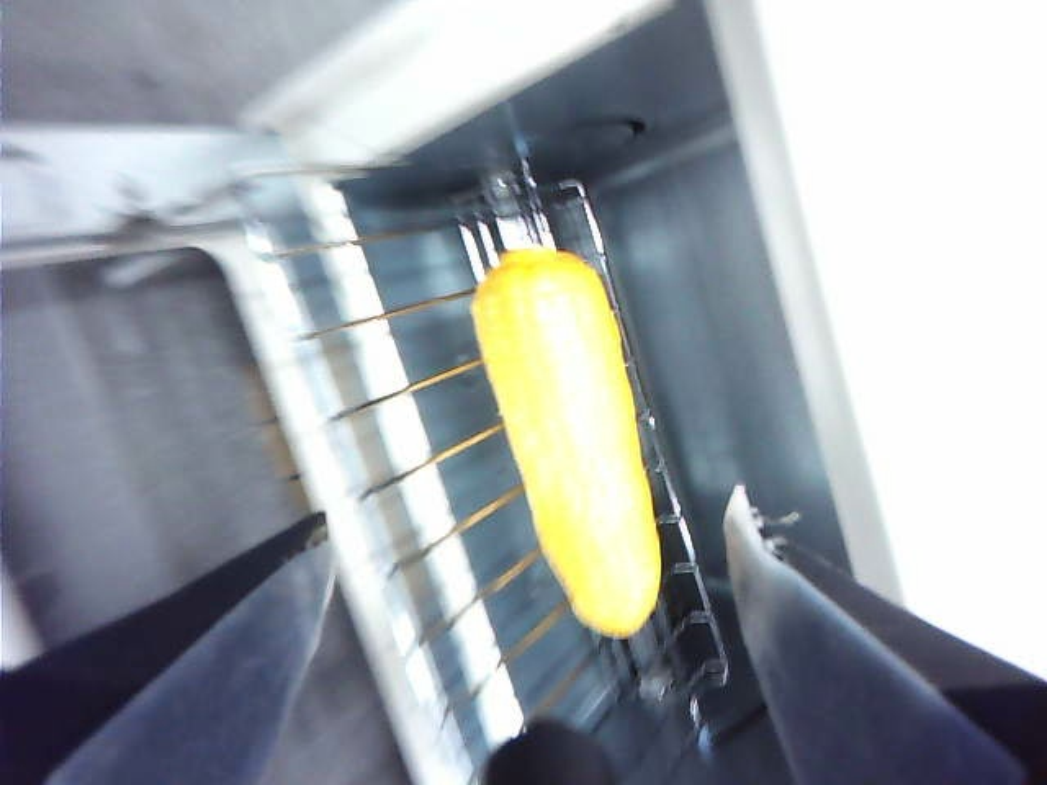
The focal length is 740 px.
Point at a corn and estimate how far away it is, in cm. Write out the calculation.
Pixel: (547, 327)
Opposite edges: (515, 459), (634, 423)
Size in the image = √((634 - 515)² + (459 - 423)²) = 124 px
Actual size ≈ 3.9 cm
Depth = focal length × actual size / size in the image = 740 × 3.9 / 124 = 23.3 cm
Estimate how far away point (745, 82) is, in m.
0.161
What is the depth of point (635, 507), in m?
0.228
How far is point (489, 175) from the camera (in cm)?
29.4
